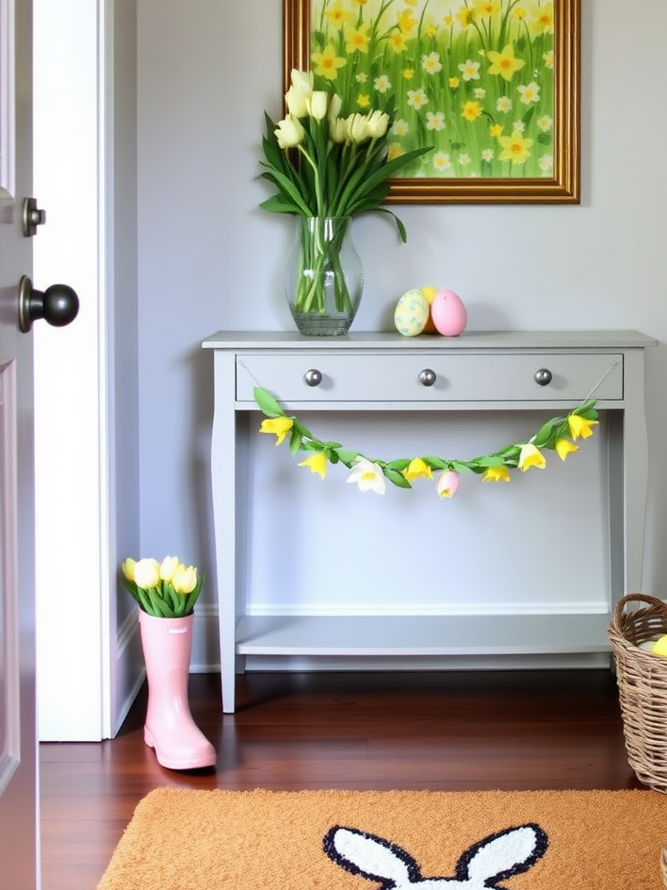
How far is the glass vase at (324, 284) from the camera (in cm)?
351.2
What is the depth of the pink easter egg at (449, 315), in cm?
348.8
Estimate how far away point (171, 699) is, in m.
3.047
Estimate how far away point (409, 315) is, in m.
3.494
